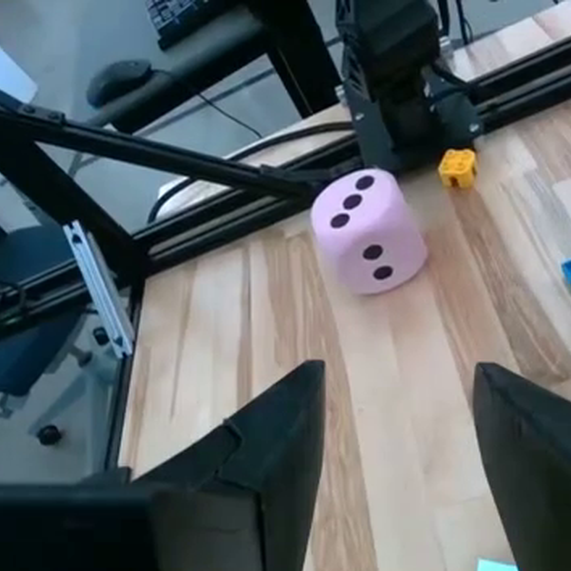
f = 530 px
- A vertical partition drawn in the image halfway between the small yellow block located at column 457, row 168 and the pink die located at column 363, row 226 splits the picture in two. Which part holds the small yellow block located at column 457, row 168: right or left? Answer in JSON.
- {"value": "right"}
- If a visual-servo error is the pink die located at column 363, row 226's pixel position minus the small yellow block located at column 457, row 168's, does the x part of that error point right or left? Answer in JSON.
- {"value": "left"}
